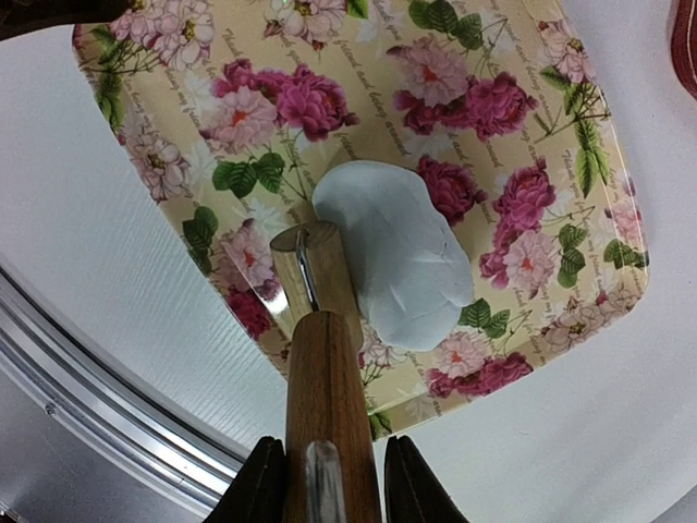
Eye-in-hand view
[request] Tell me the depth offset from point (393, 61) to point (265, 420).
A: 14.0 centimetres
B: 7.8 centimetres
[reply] B
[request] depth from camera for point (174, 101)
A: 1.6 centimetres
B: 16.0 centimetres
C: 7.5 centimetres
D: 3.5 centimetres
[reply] B
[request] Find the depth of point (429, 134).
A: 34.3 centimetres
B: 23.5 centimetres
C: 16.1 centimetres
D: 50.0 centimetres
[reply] C
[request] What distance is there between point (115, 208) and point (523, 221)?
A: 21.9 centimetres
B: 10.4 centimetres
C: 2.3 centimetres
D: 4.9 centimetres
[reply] A
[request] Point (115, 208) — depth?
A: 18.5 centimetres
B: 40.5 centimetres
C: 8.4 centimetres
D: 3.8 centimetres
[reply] A
